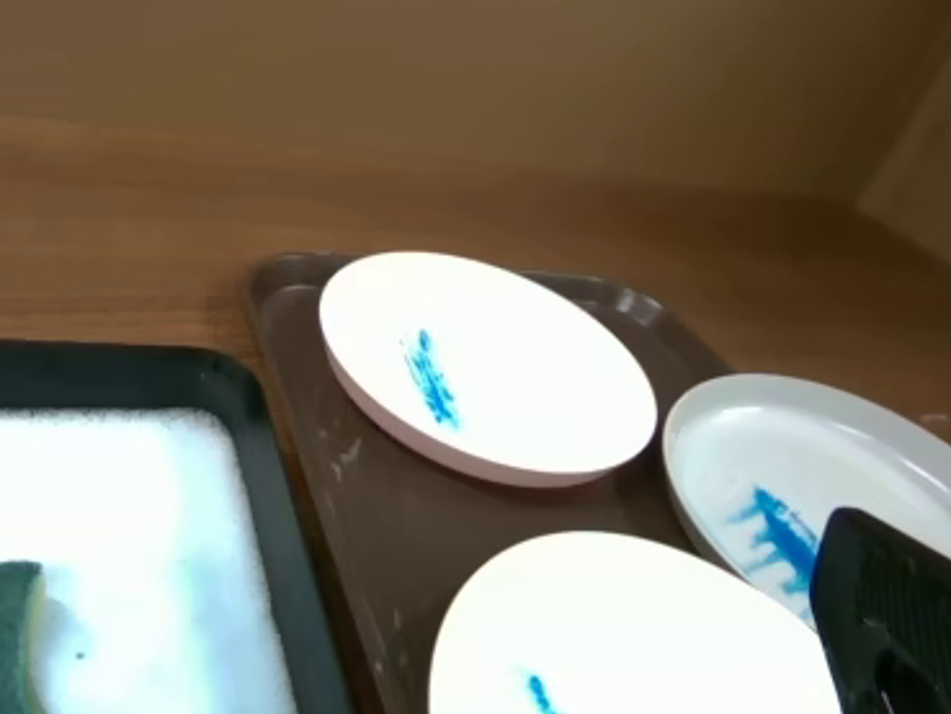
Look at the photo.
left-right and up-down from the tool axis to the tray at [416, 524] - 1cm right, 18cm down.
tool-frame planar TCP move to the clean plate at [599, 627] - 8cm right, 19cm down.
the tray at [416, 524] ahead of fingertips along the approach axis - 19cm.
